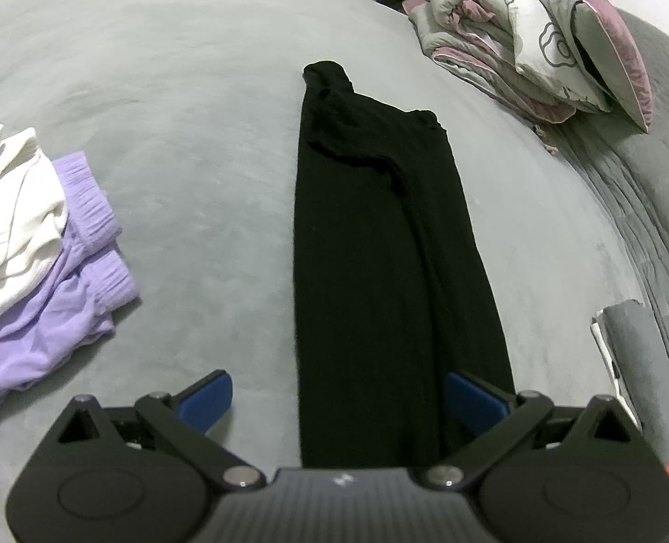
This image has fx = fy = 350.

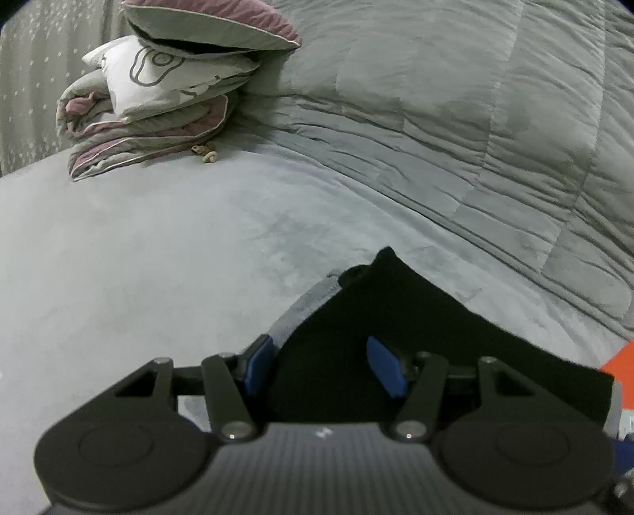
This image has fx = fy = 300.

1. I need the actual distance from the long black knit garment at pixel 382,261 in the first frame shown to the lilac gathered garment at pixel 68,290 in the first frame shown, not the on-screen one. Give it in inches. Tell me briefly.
8.5 inches or so.
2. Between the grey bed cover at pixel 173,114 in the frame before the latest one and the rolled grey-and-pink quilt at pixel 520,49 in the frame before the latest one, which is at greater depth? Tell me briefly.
That would be the rolled grey-and-pink quilt.
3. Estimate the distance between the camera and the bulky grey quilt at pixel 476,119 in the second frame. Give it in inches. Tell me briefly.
It's roughly 12.9 inches from the lens.
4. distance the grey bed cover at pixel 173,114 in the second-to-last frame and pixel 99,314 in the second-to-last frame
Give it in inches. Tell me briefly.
I'd say 8.3 inches.
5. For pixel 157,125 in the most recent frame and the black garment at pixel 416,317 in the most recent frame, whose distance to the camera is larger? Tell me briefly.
Probably pixel 157,125 in the most recent frame.
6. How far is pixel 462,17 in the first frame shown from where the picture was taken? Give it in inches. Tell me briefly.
That's 27.7 inches.
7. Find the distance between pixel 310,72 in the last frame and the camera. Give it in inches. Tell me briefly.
Somewhere near 20.1 inches.
